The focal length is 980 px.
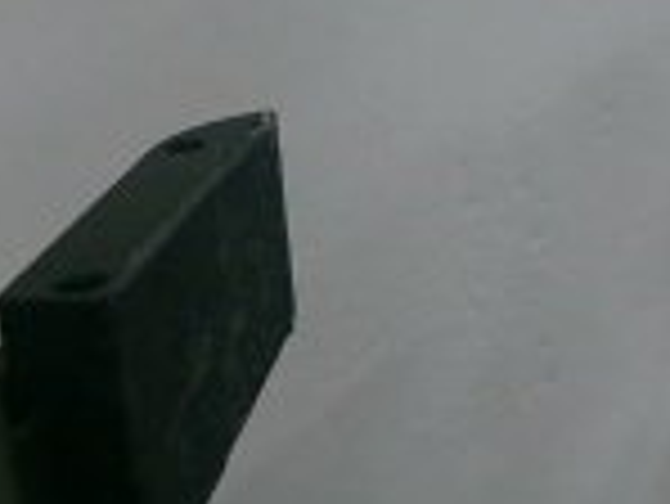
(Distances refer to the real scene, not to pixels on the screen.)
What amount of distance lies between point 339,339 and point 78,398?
0.086m

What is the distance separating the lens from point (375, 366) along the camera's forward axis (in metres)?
0.160

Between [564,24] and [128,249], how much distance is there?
0.117 meters

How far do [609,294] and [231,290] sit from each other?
8.5 centimetres

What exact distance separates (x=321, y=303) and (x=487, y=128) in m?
0.042

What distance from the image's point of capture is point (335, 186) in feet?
0.555

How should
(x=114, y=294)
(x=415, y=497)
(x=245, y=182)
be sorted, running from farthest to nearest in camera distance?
(x=415, y=497) → (x=245, y=182) → (x=114, y=294)

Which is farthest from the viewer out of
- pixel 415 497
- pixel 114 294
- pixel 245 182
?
pixel 415 497

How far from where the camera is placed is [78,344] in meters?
0.077

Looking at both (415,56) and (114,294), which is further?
(415,56)

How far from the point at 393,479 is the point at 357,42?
0.076m

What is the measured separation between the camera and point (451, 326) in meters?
0.161

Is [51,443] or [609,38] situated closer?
[51,443]

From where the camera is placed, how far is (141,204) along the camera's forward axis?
8.9 cm

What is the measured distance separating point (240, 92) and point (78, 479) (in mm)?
104

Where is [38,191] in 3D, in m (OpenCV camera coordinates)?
(-0.047, -0.010, 0.173)

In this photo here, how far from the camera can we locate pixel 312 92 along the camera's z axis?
0.174m

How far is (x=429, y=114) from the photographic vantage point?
0.171m

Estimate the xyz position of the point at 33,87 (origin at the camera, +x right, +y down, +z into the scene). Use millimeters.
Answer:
(-49, -28, 178)

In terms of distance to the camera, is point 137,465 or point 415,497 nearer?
point 137,465

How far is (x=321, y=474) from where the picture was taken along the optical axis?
0.157 metres

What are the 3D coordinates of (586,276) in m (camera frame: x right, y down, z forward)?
(0.043, 0.004, 0.161)

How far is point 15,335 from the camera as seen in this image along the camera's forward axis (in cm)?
7.8
